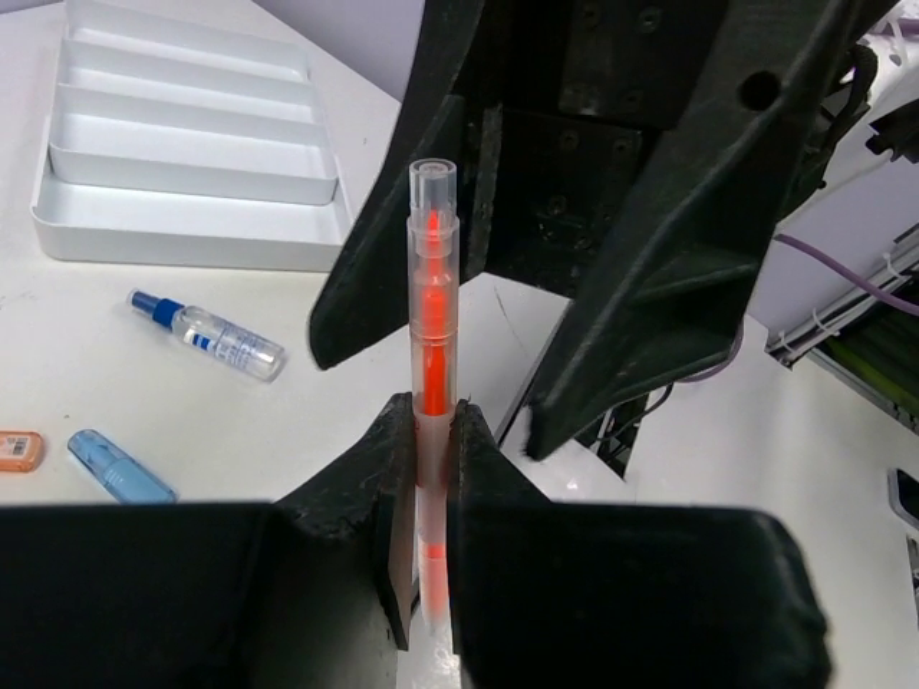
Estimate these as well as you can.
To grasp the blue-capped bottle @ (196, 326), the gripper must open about three centimetres.
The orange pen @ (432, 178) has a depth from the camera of ten centimetres.
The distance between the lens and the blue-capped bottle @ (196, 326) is forty-six centimetres.
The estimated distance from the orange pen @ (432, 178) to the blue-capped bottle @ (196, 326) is forty-two centimetres.
